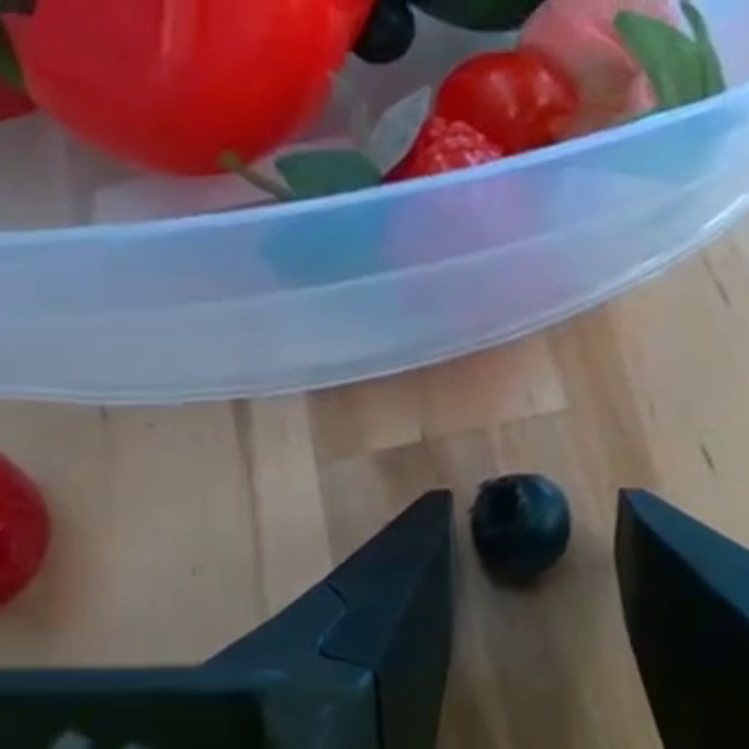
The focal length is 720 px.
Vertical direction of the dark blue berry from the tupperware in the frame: down
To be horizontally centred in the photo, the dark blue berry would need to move left.
